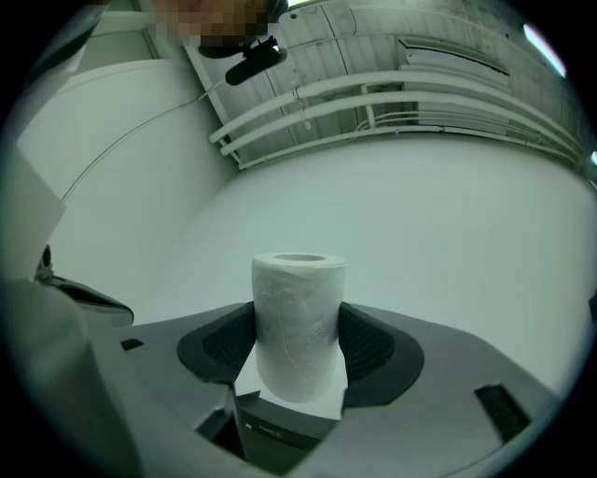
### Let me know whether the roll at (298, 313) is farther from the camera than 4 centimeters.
yes

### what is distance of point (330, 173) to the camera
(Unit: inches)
Roughly 29.0 inches from the viewpoint.

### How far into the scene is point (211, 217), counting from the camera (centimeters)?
Depth: 88.4 centimeters.

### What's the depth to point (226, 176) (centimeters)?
About 140.0 centimeters from the camera.

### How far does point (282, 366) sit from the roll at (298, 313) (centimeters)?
They're about 4.8 centimeters apart.

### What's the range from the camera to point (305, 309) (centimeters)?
Roughly 7.3 centimeters from the viewpoint.

